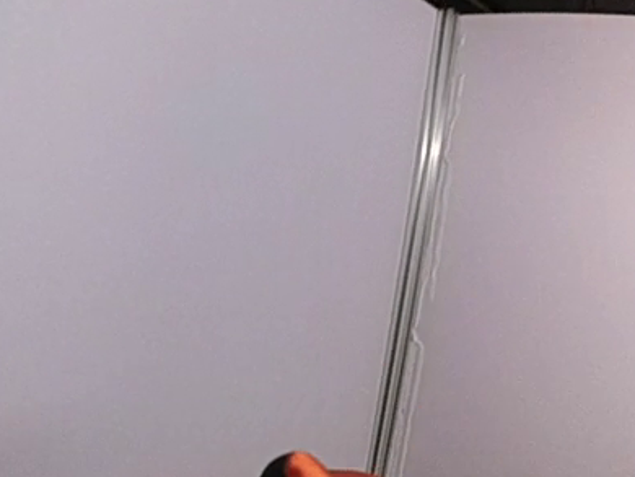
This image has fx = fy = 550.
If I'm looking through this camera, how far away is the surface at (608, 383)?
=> 28.0 in.
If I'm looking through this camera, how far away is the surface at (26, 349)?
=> 20.0 in.
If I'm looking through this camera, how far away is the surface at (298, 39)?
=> 27.6 in.
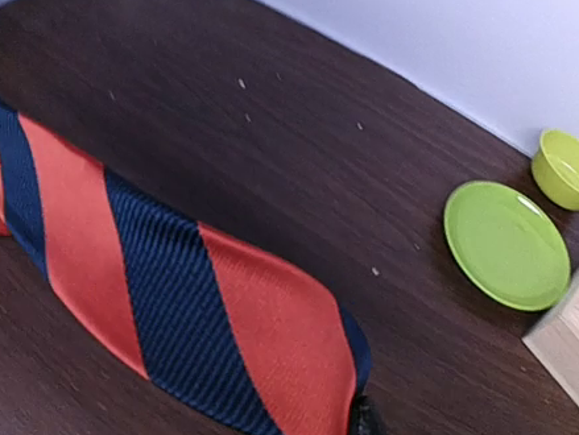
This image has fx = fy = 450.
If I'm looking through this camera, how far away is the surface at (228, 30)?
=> 21.1 in.
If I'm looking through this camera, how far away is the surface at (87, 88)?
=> 16.7 in.
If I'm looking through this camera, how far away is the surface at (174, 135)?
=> 16.3 in.
